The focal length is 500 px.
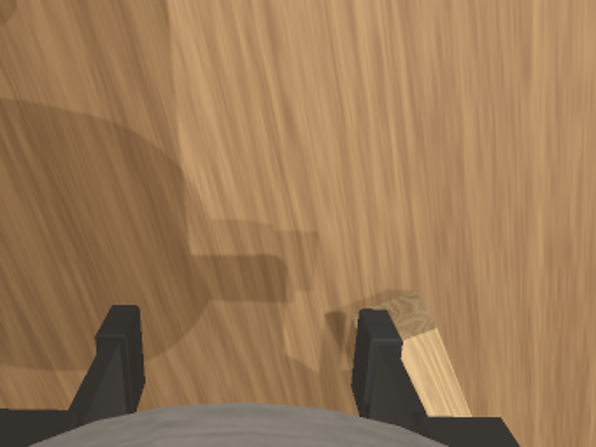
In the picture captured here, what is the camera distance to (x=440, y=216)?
164 mm

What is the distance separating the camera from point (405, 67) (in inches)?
5.79

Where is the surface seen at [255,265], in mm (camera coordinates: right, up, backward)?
(-15, -14, -166)

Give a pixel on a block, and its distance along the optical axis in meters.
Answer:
(425, 358), 0.155 meters

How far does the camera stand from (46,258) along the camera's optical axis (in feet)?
0.53

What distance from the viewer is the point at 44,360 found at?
0.17 m

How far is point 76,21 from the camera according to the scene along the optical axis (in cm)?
13.6

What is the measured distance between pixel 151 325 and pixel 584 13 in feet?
0.52

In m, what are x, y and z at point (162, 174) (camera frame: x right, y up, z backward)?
(-0.042, 0.015, -0.153)

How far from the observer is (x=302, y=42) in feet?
0.47

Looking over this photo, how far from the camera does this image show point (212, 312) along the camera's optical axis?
17.1cm

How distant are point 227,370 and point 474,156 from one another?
0.360 ft

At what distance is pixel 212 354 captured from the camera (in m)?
0.18

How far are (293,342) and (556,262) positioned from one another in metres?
0.09
